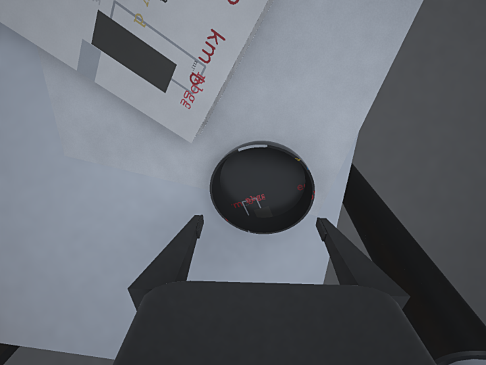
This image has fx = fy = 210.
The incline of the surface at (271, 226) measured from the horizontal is 84 degrees.
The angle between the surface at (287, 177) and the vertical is 90 degrees.
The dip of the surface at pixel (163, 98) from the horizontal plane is 0 degrees.
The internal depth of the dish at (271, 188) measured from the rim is 1.8 centimetres.
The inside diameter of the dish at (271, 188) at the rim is 8.1 centimetres.
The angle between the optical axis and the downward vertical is 30 degrees.
